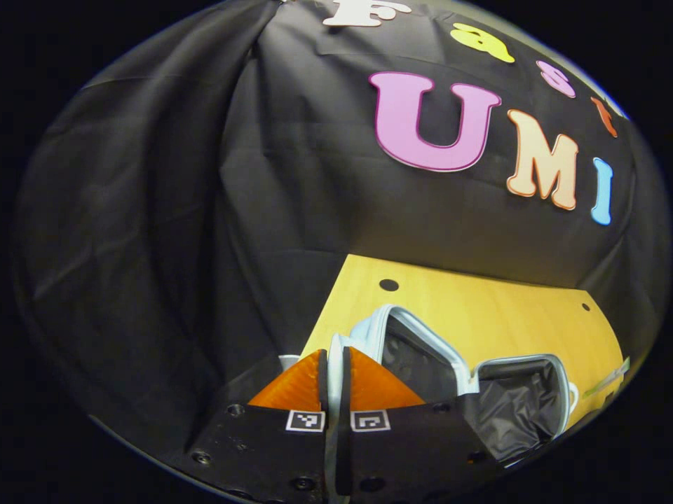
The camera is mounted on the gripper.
(1) In this image, is the wooden table at pixel (486, 295) over 100 centimeters away from the camera?
A. No B. Yes
Solution: A
(2) How far off is the surface at (359, 229) from whoever took this picture?
A. 63.5 centimeters B. 37.3 centimeters
Solution: A
(3) Give the 3D distance separating the surface at (359, 229) and the wooden table at pixel (486, 295).
A. 409.4 centimeters B. 92.3 centimeters C. 194.4 centimeters D. 43.8 centimeters
Solution: D
(4) Depth to the surface at (371, 176), please.
A. 53.6 centimeters B. 25.5 centimeters
Solution: A
